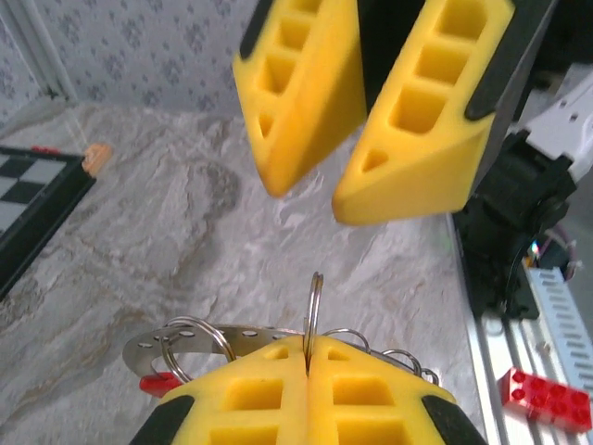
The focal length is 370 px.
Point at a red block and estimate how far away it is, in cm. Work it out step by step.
Pixel: (547, 400)
Edge pixels: (540, 421), (553, 381)
Size in the image = sqrt((553 - 540)^2 + (421 - 381)^2) = 42 px
Actual size ≈ 3.8 cm
Depth = focal length * actual size / size in the image = 370 * 3.8 / 42 = 33.5 cm
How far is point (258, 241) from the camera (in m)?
0.455
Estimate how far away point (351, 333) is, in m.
0.370
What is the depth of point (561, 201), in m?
0.338
